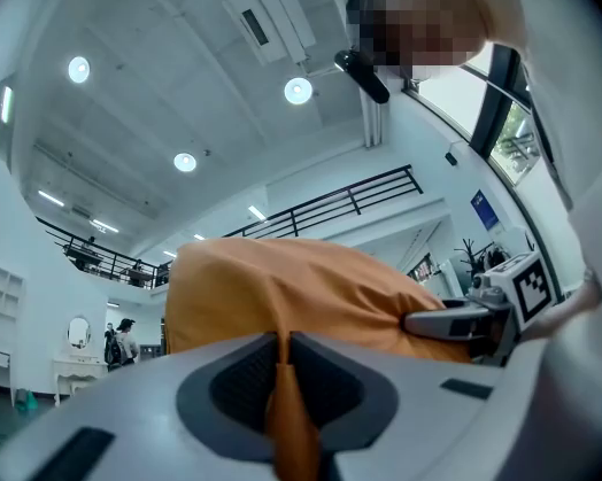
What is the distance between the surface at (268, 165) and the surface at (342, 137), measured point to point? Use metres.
I'd say 2.18 meters.
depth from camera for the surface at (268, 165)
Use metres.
Its depth is about 4.62 meters.
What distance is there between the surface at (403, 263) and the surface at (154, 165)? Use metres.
It's about 8.64 meters.
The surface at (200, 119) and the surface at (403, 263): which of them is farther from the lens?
The more distant is the surface at (403, 263).
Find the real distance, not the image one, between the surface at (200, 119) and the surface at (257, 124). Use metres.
Somewhere around 1.51 meters.
